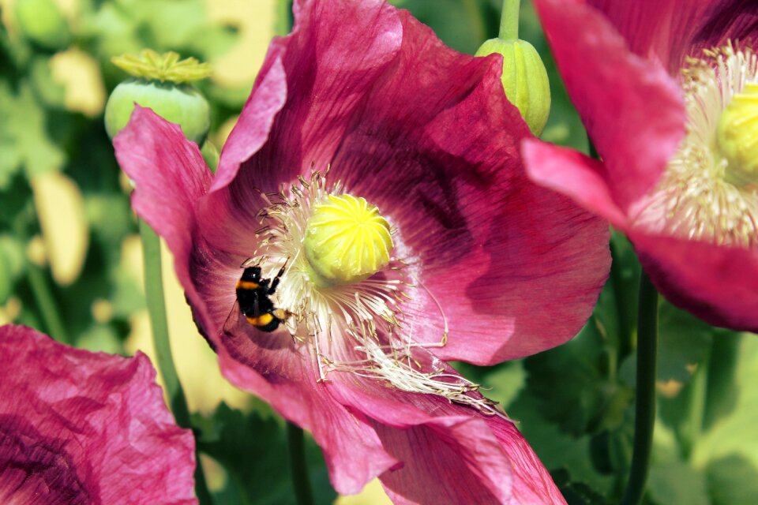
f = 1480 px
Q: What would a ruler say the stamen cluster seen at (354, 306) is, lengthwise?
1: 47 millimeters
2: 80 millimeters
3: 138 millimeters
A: 2
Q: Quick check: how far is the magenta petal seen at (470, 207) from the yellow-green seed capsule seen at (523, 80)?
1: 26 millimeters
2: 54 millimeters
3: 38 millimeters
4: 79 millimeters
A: 3
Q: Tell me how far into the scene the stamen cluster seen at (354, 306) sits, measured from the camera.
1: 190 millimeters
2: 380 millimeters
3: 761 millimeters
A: 2
